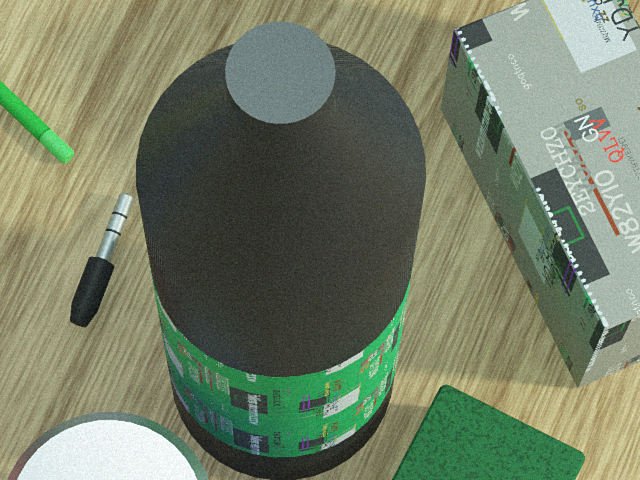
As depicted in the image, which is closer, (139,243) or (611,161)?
(611,161)

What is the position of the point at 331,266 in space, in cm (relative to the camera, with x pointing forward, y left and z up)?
(71.1, -0.3, -0.8)

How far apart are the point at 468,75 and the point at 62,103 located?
17.6 centimetres

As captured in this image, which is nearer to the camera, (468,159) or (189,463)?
(189,463)

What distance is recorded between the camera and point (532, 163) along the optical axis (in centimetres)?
89.4

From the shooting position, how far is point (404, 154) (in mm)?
721

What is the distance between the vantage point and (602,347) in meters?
0.901

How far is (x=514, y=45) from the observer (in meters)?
0.909

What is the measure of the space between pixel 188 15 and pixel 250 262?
0.312 meters

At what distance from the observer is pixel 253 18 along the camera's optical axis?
1001 mm

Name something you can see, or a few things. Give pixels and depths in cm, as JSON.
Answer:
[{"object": "plug", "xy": [99, 266], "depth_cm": 95.5}]

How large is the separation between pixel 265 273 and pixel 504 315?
26.9 cm

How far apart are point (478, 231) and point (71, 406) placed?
0.579ft

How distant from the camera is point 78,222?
97.3 centimetres

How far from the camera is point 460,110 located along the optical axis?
95.5 centimetres

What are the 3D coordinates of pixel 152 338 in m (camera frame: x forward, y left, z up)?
(0.958, 0.066, -0.039)

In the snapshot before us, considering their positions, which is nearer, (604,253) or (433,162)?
(604,253)

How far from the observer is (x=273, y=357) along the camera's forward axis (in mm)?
770
